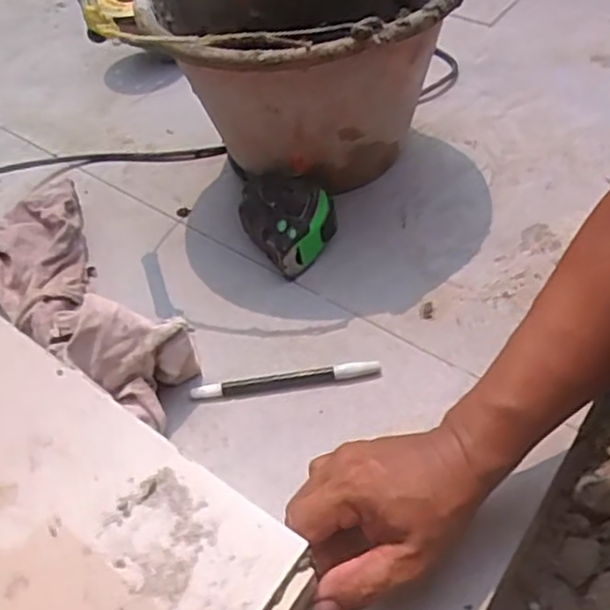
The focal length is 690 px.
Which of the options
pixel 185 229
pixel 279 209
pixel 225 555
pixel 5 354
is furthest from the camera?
pixel 185 229

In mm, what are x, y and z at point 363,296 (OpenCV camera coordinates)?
(50, -8, 587)

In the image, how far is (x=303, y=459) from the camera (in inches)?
19.86

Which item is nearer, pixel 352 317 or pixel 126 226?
pixel 352 317

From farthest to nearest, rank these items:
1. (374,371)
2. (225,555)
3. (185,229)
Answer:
(185,229), (374,371), (225,555)

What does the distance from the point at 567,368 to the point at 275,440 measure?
0.219 m

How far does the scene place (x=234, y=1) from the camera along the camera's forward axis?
0.666m

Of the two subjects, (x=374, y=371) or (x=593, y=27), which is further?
(x=593, y=27)

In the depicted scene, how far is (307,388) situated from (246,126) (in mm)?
235

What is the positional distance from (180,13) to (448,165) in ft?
0.979

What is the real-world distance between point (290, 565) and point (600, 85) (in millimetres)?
636

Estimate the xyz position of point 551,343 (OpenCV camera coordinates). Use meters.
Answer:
(0.143, 0.022, 0.398)

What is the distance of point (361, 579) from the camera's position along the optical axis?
38.3cm

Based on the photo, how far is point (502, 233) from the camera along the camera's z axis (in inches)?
24.35

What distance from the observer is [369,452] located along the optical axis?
0.415 meters

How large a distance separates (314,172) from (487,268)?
180 mm

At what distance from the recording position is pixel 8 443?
1.377ft

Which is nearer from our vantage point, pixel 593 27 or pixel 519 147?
pixel 519 147

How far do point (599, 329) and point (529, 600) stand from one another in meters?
0.211

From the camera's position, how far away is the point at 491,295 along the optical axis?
0.577 meters

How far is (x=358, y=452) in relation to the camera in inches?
16.40

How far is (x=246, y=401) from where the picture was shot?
20.96 inches

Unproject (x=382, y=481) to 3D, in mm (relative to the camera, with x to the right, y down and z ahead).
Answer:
(43, 97, 392)
